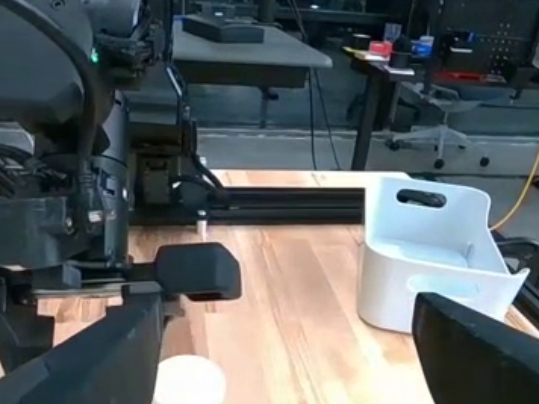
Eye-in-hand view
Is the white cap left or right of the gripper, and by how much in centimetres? 4.7 cm left
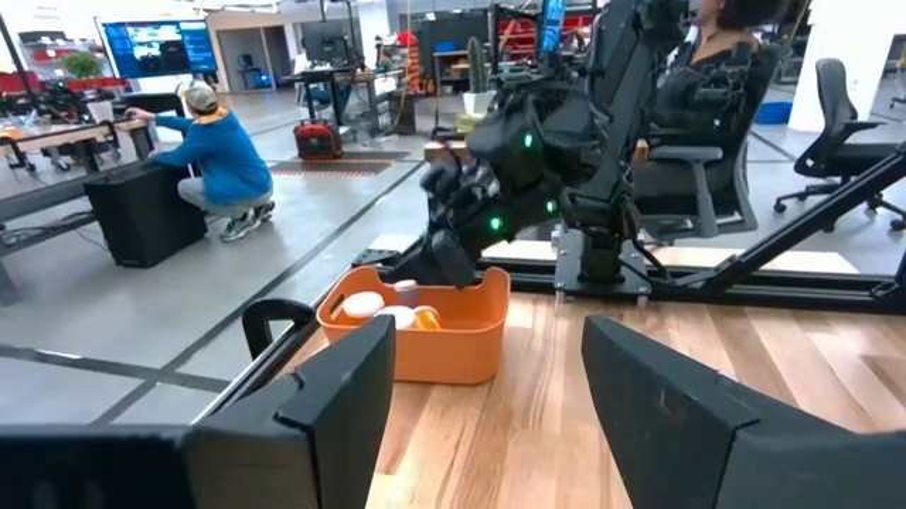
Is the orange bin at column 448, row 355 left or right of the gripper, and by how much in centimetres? 1.9 cm left
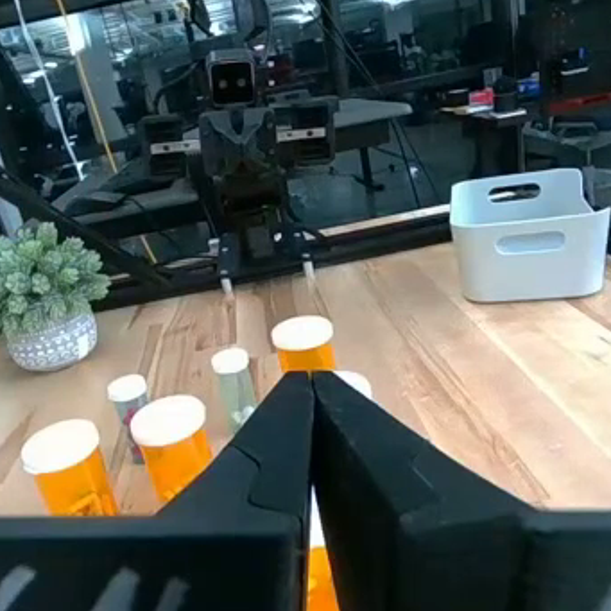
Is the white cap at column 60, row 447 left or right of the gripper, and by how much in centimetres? 13.2 cm left
